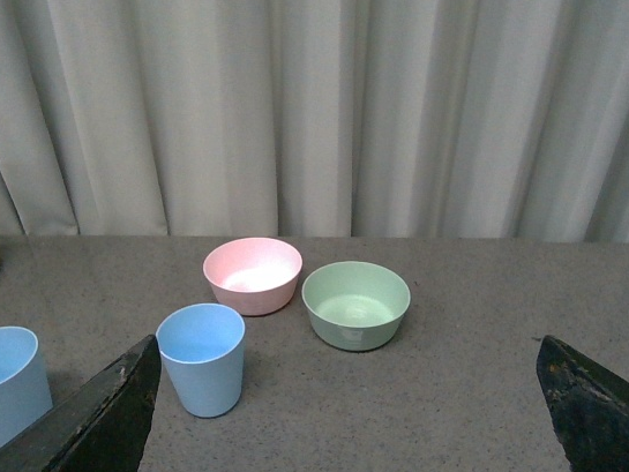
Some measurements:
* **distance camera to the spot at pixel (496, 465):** 38 centimeters
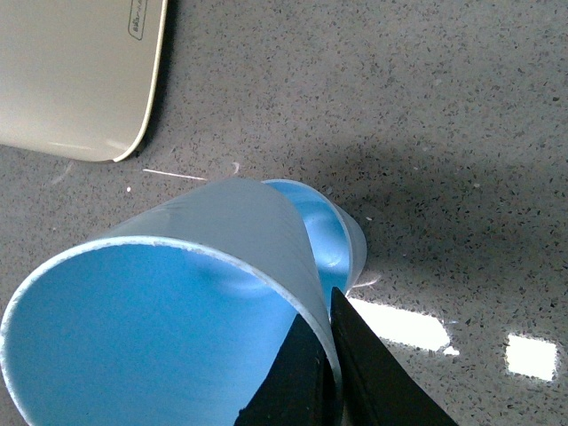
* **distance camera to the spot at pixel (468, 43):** 21 centimeters
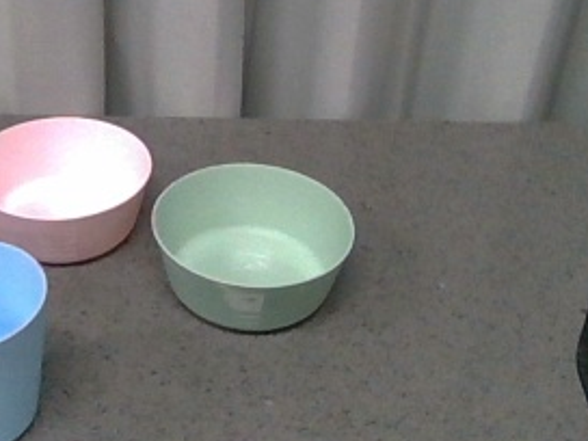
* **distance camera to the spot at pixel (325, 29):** 70 centimeters
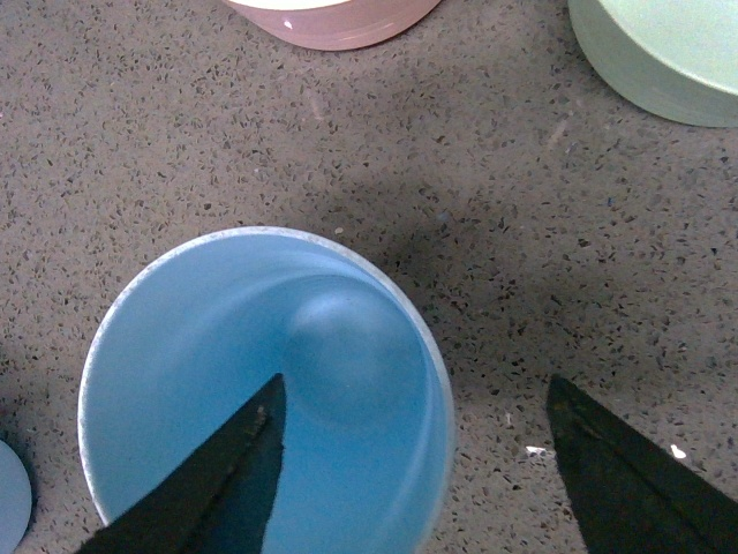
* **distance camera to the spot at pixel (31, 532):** 19 centimeters
